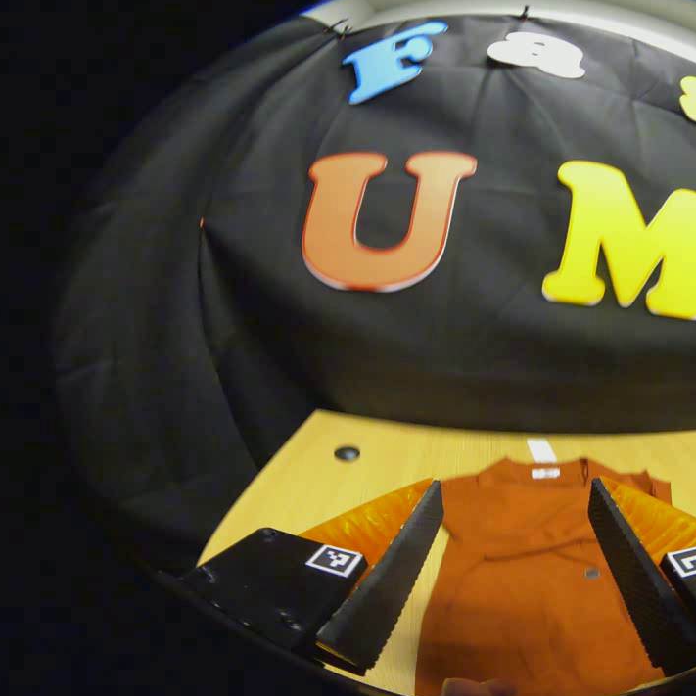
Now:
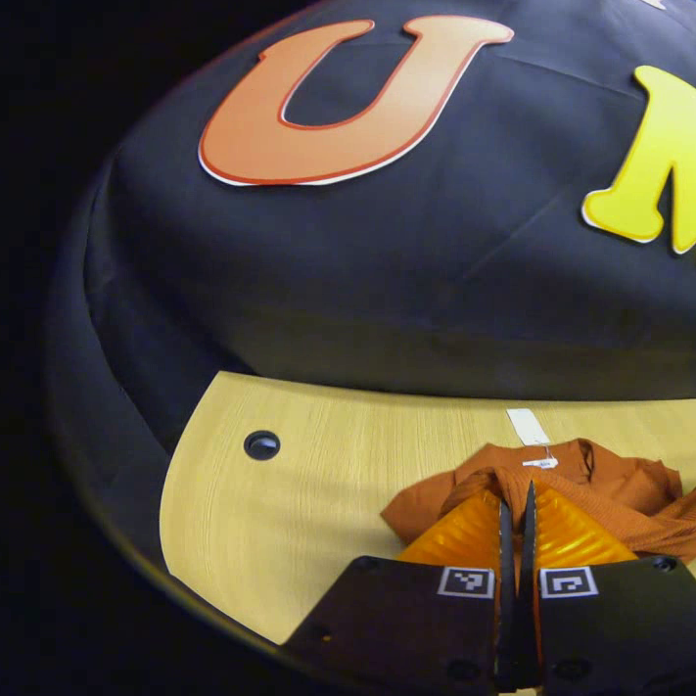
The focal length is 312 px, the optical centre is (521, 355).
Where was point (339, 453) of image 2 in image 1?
[397, 463]
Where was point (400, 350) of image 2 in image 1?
[443, 396]
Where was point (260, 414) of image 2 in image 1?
[344, 441]
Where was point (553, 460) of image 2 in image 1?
[556, 472]
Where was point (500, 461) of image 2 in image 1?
[513, 472]
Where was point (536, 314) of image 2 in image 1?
[532, 364]
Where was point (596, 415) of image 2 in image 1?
[603, 444]
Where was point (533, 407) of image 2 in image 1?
[549, 438]
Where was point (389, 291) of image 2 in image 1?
[431, 354]
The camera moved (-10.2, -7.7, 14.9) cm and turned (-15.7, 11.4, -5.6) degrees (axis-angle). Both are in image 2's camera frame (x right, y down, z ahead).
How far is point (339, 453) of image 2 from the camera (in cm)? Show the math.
Same point in image 1: (397, 463)
Lens distortion: too large to triangulate
Estimated depth ~ 30.7 cm
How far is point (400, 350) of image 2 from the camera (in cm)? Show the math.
Same point in image 1: (443, 396)
Lens distortion: too large to triangulate
Estimated depth ~ 37.3 cm
